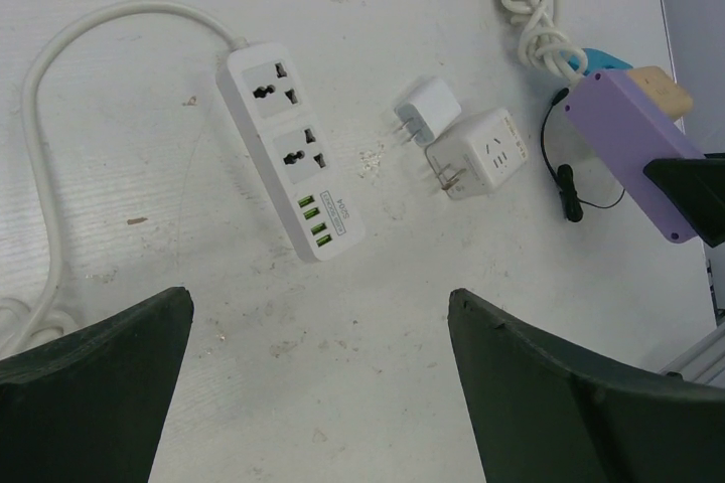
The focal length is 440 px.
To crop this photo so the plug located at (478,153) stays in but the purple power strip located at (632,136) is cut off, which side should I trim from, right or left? right
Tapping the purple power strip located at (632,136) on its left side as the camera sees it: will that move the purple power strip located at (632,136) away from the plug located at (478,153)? yes
